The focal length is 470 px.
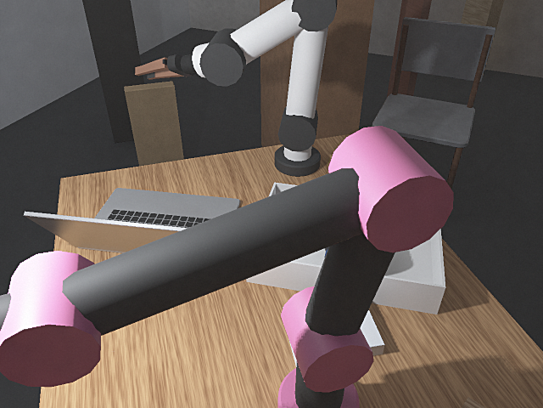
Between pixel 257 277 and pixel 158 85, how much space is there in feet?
4.97

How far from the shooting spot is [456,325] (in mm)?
891

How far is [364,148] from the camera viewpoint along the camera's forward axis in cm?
50.2

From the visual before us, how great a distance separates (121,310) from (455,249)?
2027mm

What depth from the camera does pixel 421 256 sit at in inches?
40.84

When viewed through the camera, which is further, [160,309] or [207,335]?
[207,335]

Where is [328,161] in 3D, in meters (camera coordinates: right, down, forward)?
(0.163, -0.120, 1.352)

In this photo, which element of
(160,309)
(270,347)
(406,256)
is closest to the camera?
(160,309)

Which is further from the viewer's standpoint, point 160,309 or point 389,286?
point 389,286

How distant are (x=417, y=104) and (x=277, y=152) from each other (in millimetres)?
1361

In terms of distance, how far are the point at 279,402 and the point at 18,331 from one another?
428mm

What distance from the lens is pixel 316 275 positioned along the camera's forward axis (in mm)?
924

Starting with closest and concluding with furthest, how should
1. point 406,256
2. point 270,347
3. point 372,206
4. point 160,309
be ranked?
point 372,206, point 160,309, point 270,347, point 406,256

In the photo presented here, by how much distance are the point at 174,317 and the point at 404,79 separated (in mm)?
2294

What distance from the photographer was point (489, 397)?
77.5 cm

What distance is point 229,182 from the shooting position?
127.0 centimetres

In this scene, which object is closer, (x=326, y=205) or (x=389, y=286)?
(x=326, y=205)

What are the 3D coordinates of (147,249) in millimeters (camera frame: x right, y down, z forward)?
(-129, 47, 491)

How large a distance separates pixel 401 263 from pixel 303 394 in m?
0.43

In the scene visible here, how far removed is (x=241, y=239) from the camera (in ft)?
1.56

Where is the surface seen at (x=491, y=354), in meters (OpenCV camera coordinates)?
(0.390, 0.267, 0.840)

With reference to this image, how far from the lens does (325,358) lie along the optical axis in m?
0.58

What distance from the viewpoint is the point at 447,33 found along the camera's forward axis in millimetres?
2250
